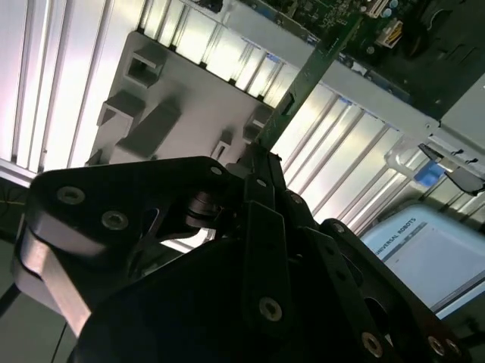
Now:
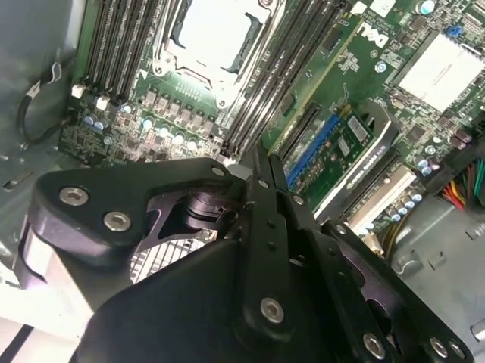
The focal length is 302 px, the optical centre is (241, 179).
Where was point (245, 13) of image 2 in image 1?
out of view
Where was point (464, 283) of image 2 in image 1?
out of view
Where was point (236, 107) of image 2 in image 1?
out of view
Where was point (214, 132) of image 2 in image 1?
out of view
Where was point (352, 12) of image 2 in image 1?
out of view
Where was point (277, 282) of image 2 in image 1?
on the gripper
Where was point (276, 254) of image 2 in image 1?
on the gripper
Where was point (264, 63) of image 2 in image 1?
out of view
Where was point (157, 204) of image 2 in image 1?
on the gripper
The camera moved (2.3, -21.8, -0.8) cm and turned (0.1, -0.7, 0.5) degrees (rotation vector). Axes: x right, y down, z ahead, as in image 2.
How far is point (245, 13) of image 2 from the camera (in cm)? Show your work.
In image 1: out of view, so can't triangulate
Estimated depth ~ 20.6 cm
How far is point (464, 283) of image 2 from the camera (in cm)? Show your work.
In image 1: out of view, so can't triangulate
Estimated depth ~ 21.8 cm
